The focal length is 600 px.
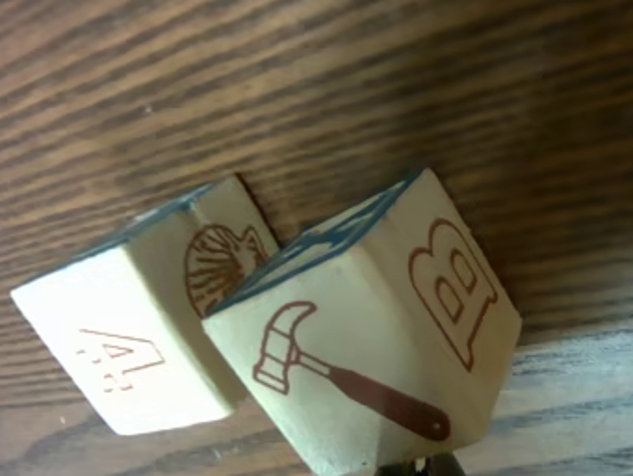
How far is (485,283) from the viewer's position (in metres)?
0.091

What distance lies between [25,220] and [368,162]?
8.5 centimetres

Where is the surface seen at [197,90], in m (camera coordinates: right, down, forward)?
(-0.019, -0.025, 0.106)

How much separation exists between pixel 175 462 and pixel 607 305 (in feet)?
0.397

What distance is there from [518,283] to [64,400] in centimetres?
13.2

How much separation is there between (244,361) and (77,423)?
11.5cm

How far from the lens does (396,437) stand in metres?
0.076

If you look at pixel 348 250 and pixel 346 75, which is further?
pixel 346 75

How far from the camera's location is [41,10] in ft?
0.375

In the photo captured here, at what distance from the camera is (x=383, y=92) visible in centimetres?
9.1

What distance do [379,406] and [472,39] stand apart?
1.99 inches

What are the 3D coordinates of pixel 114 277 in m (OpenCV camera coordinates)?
(-0.028, 0.006, 0.090)

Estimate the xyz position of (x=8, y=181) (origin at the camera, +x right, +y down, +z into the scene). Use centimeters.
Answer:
(-6.4, -1.2, 14.0)

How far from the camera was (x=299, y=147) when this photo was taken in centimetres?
10.2

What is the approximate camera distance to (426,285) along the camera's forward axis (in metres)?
0.077

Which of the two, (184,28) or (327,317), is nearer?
(327,317)

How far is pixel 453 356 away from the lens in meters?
0.075

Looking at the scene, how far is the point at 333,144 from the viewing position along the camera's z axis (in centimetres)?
9.9

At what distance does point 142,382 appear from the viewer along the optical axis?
98 millimetres

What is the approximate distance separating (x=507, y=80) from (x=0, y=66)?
96 millimetres
